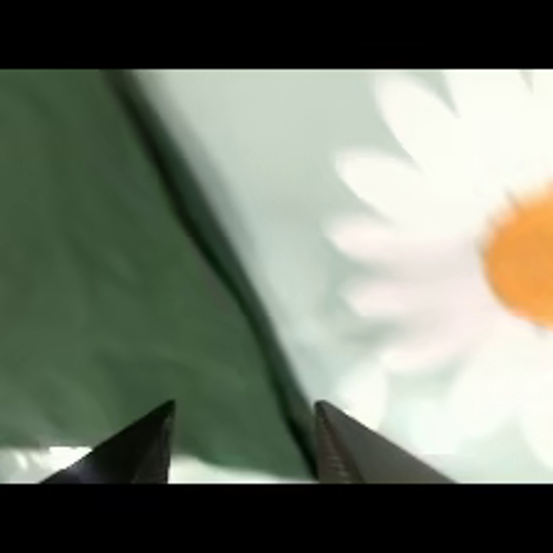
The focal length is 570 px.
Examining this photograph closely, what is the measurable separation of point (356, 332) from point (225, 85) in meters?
0.085

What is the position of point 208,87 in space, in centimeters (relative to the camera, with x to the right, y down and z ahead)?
(-0.9, -6.6, 16.9)

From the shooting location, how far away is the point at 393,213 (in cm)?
15.4

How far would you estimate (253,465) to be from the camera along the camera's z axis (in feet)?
0.811

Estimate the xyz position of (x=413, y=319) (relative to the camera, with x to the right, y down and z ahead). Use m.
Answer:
(0.051, 0.004, 0.166)

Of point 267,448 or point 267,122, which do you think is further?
point 267,448

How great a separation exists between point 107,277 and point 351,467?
0.137 metres

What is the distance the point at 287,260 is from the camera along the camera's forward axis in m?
0.183

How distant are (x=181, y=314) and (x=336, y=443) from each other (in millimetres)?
87

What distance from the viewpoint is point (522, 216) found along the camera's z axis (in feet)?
0.441

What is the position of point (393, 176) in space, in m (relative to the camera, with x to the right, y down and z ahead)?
(0.040, -0.034, 0.149)

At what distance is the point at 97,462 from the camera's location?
13.9 centimetres

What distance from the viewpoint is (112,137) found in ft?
0.666

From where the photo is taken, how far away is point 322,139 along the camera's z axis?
15.6cm

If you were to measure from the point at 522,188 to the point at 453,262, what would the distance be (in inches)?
1.02

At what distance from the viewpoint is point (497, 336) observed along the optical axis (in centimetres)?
15.3

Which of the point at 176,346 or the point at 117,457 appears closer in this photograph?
the point at 117,457

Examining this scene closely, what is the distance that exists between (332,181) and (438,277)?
40 mm

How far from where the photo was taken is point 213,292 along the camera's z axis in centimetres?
21.1

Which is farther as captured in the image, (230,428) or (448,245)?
(230,428)

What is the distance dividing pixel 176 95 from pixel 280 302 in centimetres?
7.5
